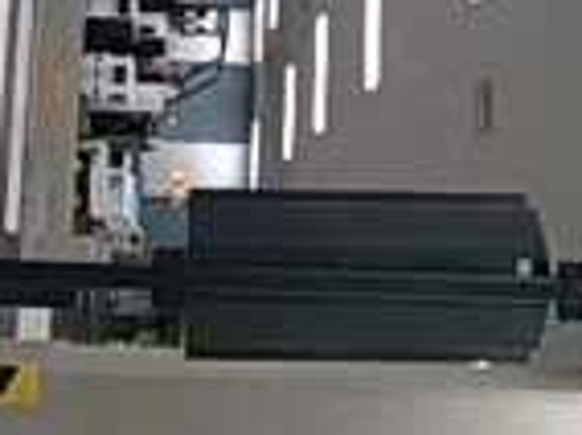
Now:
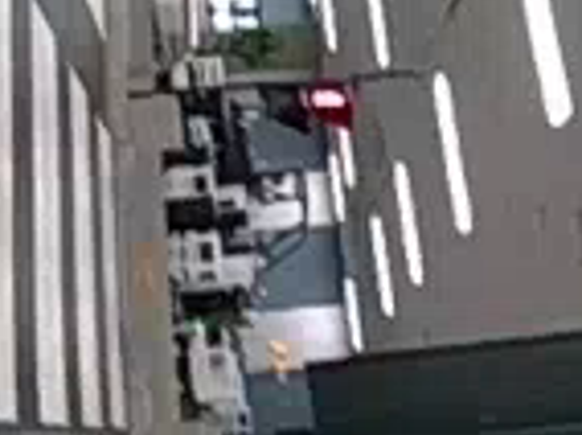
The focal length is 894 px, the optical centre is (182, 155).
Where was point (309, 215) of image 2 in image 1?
[227, 53]
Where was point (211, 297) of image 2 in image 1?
[118, 118]
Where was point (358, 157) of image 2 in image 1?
[283, 3]
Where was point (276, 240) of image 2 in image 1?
[191, 73]
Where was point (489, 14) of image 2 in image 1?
out of view
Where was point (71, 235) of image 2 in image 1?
out of view
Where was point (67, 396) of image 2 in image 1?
out of view
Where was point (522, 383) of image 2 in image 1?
[383, 233]
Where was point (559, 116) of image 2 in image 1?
out of view
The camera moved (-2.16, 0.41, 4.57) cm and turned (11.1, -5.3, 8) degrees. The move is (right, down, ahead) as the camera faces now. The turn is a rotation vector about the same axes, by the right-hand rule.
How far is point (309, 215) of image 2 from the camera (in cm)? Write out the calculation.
Match in image 1: (227, 53)
Lens distortion: small
Without the rotation = (227, 53) rotated by (-11.1, 5.3, -8) degrees = (308, 215)
Parallax in x = 308 - 309 = -1 px, too small to triangulate
Depth ~ 909.4 cm
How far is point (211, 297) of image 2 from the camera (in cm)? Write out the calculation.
Match in image 1: (118, 118)
Lens distortion: small
Without the rotation = (118, 118) rotated by (-11.1, 5.3, -8) degrees = (208, 295)
Parallax in x = 208 - 211 = -3 px, too small to triangulate
Depth ~ 926.1 cm
